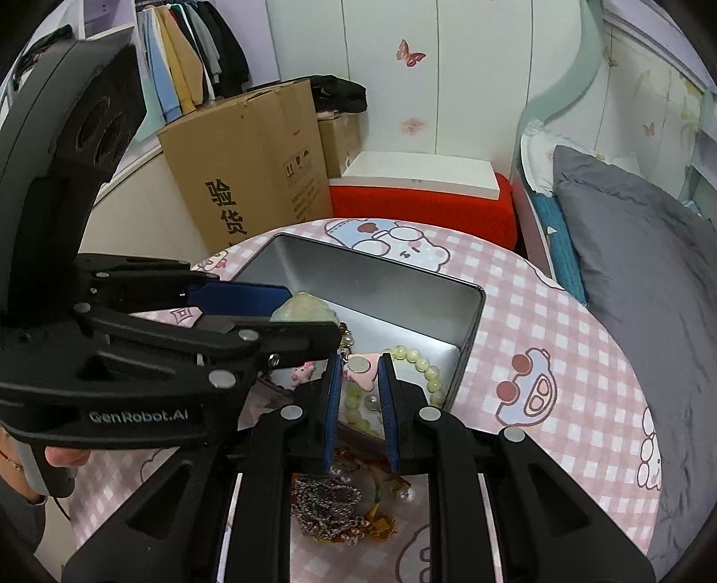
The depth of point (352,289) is 196 mm.
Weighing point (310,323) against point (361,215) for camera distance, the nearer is point (310,323).
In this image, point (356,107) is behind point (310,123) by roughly 155 mm.
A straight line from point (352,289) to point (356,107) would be 1048 mm long.
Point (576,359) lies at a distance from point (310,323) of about 205 mm.
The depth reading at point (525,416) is 147 mm.
